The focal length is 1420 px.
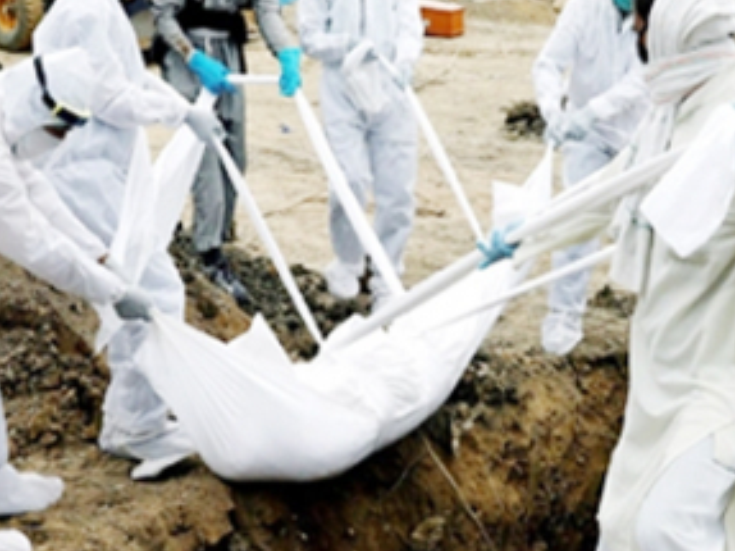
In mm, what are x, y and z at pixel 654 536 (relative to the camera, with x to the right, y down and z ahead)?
(608, 555, 2982)

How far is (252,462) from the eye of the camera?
4.65m

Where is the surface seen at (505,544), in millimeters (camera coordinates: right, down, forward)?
(546, 1057, 5596)

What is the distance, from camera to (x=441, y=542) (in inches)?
212

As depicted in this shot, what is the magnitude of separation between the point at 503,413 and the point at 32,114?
2466 millimetres

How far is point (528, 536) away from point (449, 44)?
10.5 m

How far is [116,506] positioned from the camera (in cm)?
475

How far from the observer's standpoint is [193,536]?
4.70m

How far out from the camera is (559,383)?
601 centimetres

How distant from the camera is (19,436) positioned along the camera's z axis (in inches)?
206

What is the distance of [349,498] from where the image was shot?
5280mm

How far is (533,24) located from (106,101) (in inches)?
511

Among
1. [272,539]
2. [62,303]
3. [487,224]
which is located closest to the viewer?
[272,539]

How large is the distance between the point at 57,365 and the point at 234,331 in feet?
2.79

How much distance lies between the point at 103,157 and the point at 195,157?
1.20ft

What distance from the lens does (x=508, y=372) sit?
5.93 m

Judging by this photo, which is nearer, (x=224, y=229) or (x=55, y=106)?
(x=55, y=106)

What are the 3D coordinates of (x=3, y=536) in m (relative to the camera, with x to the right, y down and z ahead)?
(-1.03, 0.75, 4.26)

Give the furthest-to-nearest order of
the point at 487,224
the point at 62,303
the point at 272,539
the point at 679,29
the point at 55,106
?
the point at 487,224
the point at 62,303
the point at 272,539
the point at 55,106
the point at 679,29

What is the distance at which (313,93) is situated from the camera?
12975 mm

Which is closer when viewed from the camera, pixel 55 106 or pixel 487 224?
pixel 55 106

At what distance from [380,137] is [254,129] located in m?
4.36

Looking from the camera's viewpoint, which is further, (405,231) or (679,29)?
(405,231)
